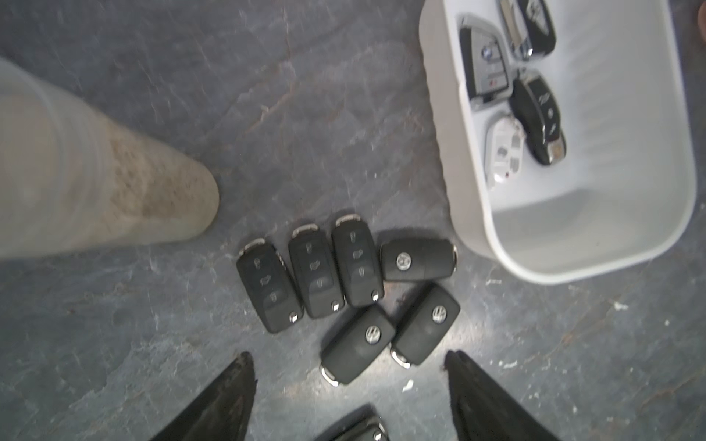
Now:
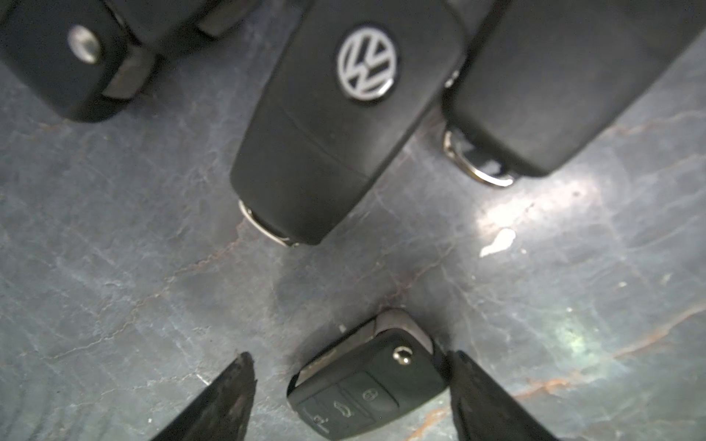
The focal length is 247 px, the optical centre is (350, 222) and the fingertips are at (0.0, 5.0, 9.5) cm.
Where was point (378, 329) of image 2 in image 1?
[366, 424]
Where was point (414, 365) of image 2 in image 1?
out of view
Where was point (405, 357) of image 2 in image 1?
[379, 439]
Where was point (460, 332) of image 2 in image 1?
[395, 429]
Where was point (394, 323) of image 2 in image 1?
[372, 421]
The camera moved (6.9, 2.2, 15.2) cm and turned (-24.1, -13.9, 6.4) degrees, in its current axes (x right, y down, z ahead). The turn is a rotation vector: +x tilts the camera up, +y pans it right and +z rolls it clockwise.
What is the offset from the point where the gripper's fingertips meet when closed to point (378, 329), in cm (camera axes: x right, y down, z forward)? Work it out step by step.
Same point in image 1: (366, 424)
Lens distortion: small
Without the rotation = (366, 424) rotated by (24.1, 13.9, -6.4) degrees = (433, 289)
Shift in x = 433 − 378 = 55 px
Pixels from centre = 433 − 350 = 83 px
Depth = (focal length × move right − pixels from centre × move ahead) / shift = (247 × 6.9 − 83 × 15.2) / 55 = (1704.3 − 1261.6) / 55 = 442.7 / 55 = 8.0 cm
Right of the camera ≈ 0.9 cm
Down from the camera ≈ 3.2 cm
Offset = (right, down, depth) − fingertips = (0.9, 3.2, 8.0) − (0.0, 5.0, 9.5) = (0.9, -1.8, -1.5) cm
Is that point where the fingertips would close? no
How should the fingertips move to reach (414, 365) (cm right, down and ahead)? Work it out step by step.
Same point in image 1: out of view, so can't triangulate
Depth ≈ 8.1 cm
Right of the camera ≈ 2.1 cm
Down from the camera ≈ 4.4 cm
Offset = (right, down, depth) − fingertips = (2.1, 4.4, 8.1) − (0.0, 5.0, 9.5) = (2.1, -0.6, -1.4) cm
Is that point where the fingertips would close? maybe
